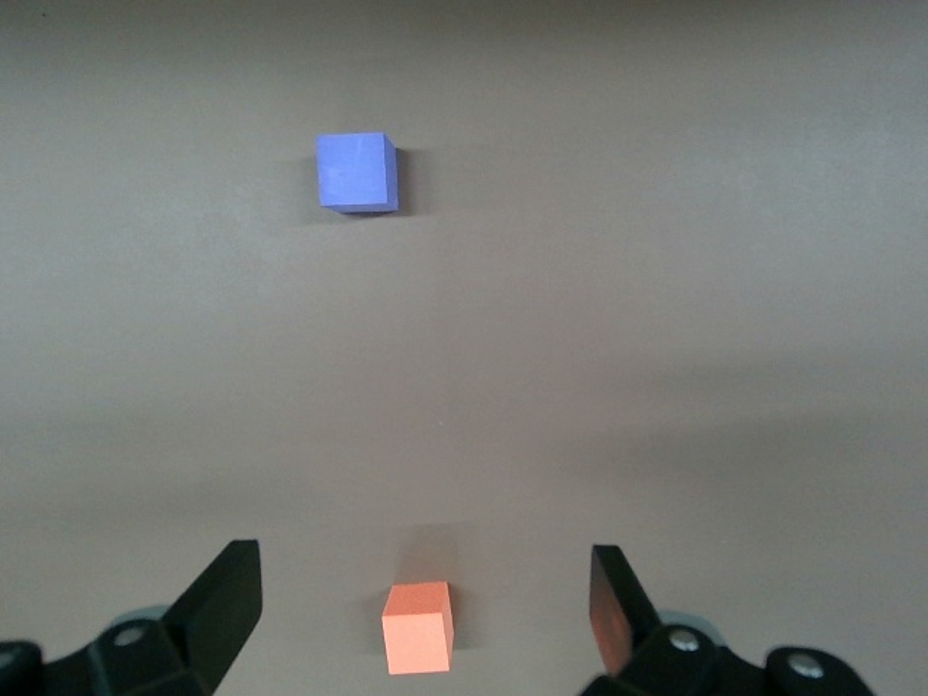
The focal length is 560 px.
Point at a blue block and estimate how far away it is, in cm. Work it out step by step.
Pixel: (355, 160)
Edges: (355, 134), (359, 212)
Size in the image = √((359 − 355)² + (212 − 134)²) = 78 px
Actual size ≈ 6.6 cm
Distance from the camera = focal length × actual size ÷ size in the image = 560 × 6.6 ÷ 78 = 47.4 cm
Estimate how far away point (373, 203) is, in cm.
48.8
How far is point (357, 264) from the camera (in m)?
0.56
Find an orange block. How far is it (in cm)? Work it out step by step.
Pixel: (416, 612)
Edges: (384, 630), (452, 625)
Size in the image = √((452 − 384)² + (630 − 625)²) = 68 px
Actual size ≈ 6.7 cm
Distance from the camera = focal length × actual size ÷ size in the image = 560 × 6.7 ÷ 68 = 55.2 cm
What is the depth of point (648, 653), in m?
0.10
